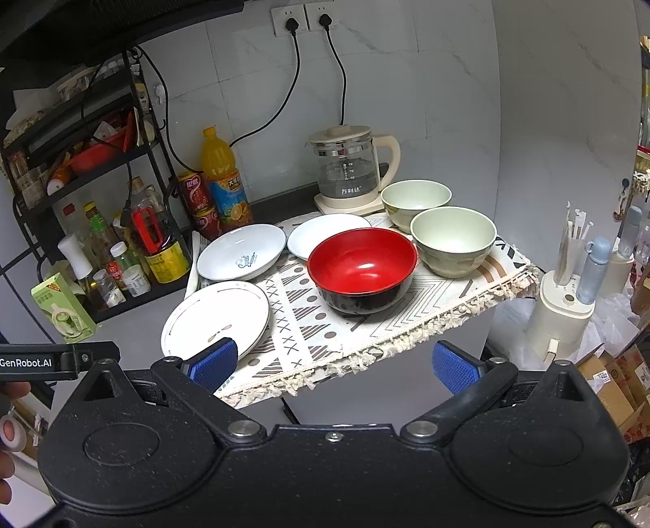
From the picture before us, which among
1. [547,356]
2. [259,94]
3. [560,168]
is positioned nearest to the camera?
[259,94]

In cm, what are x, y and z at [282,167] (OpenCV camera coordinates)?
(-14.2, -27.7, 79.3)

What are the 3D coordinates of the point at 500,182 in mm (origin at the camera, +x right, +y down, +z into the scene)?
(717, -371, 1132)

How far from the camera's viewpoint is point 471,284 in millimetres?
491

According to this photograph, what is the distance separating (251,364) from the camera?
1.396 feet

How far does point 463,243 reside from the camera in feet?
1.796

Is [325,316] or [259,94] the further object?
[259,94]

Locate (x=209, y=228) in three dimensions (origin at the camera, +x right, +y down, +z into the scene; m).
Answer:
(-0.320, -0.101, 0.723)

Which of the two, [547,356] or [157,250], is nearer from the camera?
[157,250]

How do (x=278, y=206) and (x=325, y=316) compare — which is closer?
(x=325, y=316)

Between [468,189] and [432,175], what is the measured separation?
0.697 feet

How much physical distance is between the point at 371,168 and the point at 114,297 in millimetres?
687

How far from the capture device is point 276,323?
48.7 centimetres

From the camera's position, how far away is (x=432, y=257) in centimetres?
47.8

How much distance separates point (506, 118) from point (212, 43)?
1.053 meters

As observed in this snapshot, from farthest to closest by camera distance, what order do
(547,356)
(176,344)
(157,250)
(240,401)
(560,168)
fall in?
1. (560,168)
2. (547,356)
3. (157,250)
4. (176,344)
5. (240,401)

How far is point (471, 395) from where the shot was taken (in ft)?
0.224

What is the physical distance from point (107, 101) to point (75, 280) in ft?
1.458

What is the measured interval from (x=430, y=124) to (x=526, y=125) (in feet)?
1.338

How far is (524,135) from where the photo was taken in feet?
2.954

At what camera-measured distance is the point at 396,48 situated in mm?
705

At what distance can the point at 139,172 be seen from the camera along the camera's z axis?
625mm

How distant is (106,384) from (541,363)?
102.0 cm
